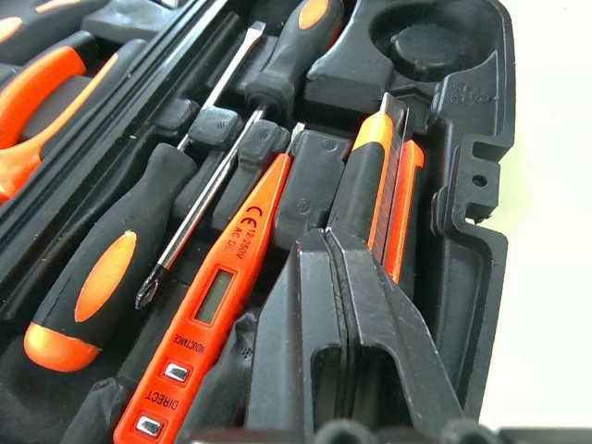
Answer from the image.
Before I do anything, I need to know how wide the screwdriver at pixel 77,316 is. Use cm. Roughly is fine.
=> ~2cm
How big is the screwdriver at pixel 77,316 along its longest side? Use cm. Roughly is fine.
=> ~8cm
